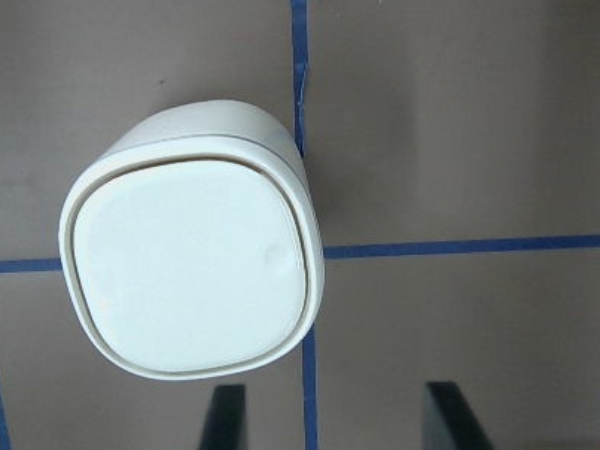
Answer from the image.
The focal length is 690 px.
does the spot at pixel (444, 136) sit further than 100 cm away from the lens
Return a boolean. False
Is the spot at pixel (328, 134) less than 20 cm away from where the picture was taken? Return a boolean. False
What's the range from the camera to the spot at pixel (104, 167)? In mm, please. 328
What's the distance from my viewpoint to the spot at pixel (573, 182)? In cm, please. 47.9
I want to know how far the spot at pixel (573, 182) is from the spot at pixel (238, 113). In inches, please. 9.5
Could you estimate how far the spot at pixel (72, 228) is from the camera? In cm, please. 34.1
